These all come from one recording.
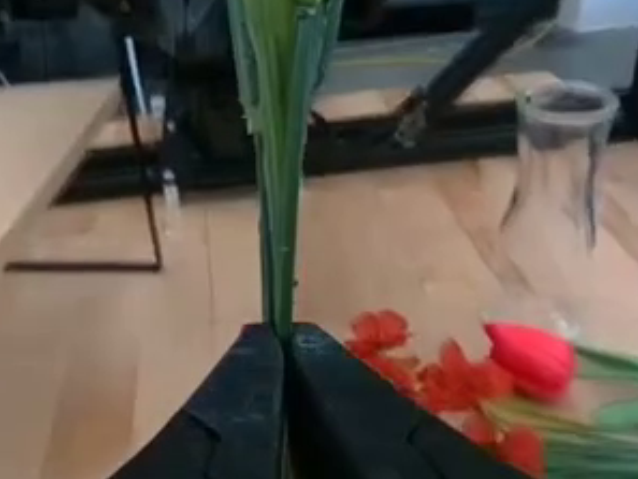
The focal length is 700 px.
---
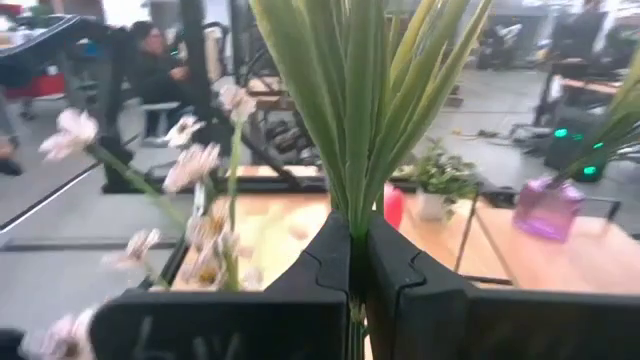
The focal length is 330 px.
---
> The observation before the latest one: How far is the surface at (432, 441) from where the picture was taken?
7.0 cm
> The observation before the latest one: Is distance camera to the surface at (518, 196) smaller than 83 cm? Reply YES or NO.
YES
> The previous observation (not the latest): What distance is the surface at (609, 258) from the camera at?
51.2 cm
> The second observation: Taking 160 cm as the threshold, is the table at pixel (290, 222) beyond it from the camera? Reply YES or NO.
NO
